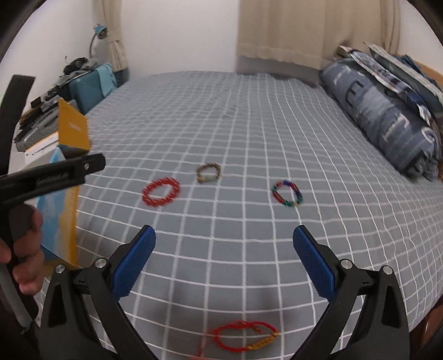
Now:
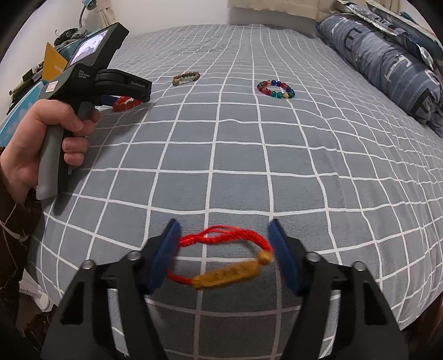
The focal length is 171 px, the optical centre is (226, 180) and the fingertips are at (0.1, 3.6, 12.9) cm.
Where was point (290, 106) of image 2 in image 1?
[298, 217]
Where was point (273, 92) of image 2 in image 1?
[285, 201]
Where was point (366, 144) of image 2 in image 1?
[352, 242]
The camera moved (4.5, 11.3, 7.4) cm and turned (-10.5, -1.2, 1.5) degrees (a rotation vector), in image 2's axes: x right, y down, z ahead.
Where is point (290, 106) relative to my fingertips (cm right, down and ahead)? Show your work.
In image 1: (298, 217)
Lens distortion: too large to triangulate
Depth ≈ 21.1 cm
Right of the camera ≈ 9.0 cm
Down from the camera ≈ -10.4 cm
From the fingertips = (right, down, depth) − fingertips = (9.0, -10.4, 21.1) − (0.1, 3.6, 12.9) = (8.9, -14.0, 8.2) cm
Between the fingers? no
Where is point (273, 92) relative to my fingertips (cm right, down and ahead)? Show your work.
In image 1: (285, 201)
Lens distortion: too large to triangulate
Depth ≈ 22.6 cm
Right of the camera ≈ 7.1 cm
Down from the camera ≈ -13.3 cm
From the fingertips = (right, down, depth) − fingertips = (7.1, -13.3, 22.6) − (0.1, 3.6, 12.9) = (7.0, -16.9, 9.7) cm
Between the fingers? no
